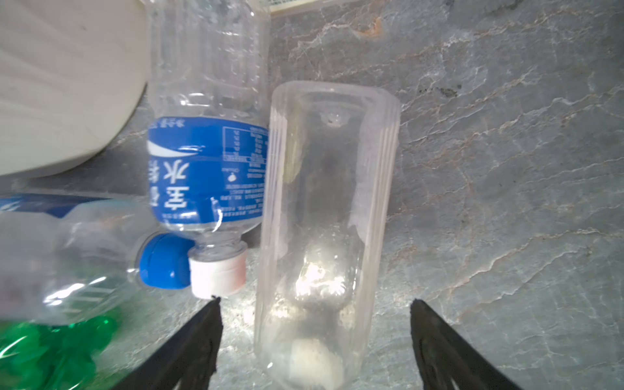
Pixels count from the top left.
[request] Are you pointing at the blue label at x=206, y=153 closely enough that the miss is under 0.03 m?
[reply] no
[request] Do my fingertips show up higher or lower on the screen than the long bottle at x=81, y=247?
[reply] The fingertips are lower in the image.
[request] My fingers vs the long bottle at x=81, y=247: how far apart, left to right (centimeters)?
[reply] Just about 12.5 cm to the left.
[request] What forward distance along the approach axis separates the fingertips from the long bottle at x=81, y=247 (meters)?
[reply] Something like 0.032 m.
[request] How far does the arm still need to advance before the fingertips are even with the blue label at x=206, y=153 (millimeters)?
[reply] Roughly 35 mm ahead of the tips.
